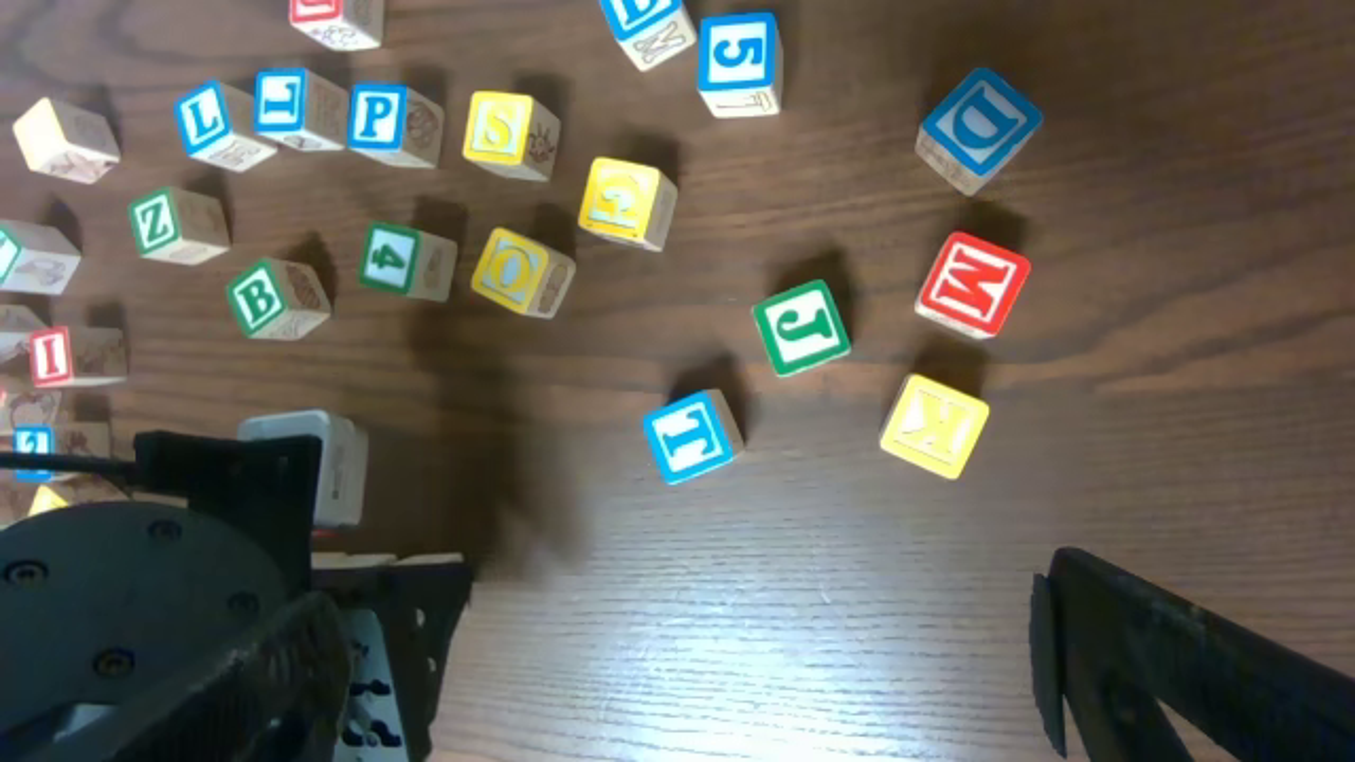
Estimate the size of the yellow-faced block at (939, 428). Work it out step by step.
Actual size ≈ 3.1 cm
Endpoints: (894, 408), (976, 445)
Size in pixels = √((976 − 894)² + (445 − 408)²) = 90 px
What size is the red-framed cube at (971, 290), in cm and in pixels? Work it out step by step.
Actual size ≈ 3.3 cm
Endpoints: (953, 328), (993, 244)
Size in pixels = √((993 − 953)² + (328 − 244)²) = 93 px
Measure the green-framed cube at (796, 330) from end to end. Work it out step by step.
Actual size ≈ 3.0 cm
Endpoints: (765, 343), (840, 313)
Size in pixels = √((840 − 765)² + (343 − 313)²) = 81 px
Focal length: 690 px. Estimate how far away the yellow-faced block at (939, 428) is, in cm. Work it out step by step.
Distance from the camera = focal length × actual size ÷ size in pixels = 690 × 3.1 ÷ 90 = 23.8 cm
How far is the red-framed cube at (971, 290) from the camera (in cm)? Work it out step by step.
Distance from the camera = focal length × actual size ÷ size in pixels = 690 × 3.3 ÷ 93 = 24.5 cm
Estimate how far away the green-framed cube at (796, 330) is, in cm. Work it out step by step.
Distance from the camera = focal length × actual size ÷ size in pixels = 690 × 3.0 ÷ 81 = 25.6 cm
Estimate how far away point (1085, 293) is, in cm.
26.3
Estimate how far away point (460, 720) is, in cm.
34.1
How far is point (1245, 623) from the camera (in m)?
0.249
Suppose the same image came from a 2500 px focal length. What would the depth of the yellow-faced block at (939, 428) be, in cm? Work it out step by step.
Distance from the camera = focal length × actual size ÷ size in pixels = 2500 × 3.1 ÷ 90 = 86.1 cm
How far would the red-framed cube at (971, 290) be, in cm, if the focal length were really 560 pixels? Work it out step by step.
Distance from the camera = focal length × actual size ÷ size in pixels = 560 × 3.3 ÷ 93 = 19.9 cm
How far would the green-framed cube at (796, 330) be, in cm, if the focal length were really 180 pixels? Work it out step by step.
Distance from the camera = focal length × actual size ÷ size in pixels = 180 × 3.0 ÷ 81 = 6.7 cm
